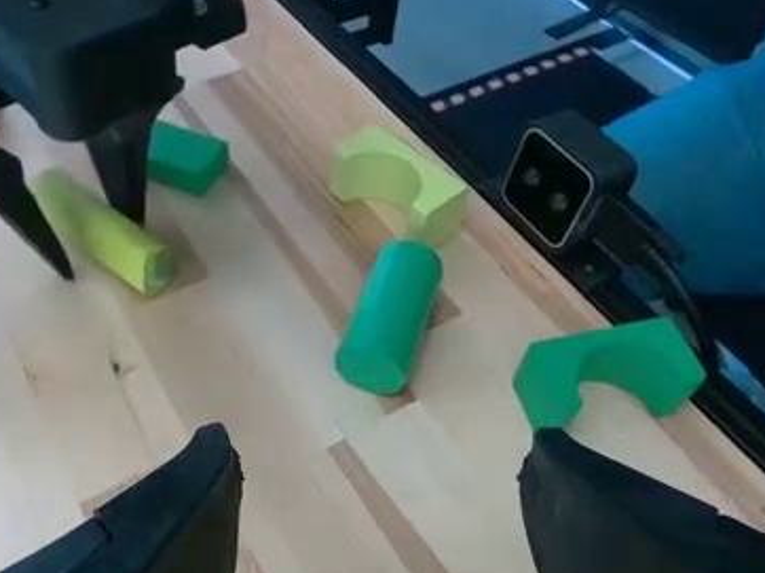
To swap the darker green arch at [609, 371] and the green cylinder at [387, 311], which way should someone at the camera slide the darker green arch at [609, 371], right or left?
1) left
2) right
1
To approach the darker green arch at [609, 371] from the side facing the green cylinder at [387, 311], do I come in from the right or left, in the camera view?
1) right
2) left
2
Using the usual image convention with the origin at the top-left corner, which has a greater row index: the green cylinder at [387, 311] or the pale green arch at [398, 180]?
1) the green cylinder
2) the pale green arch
1
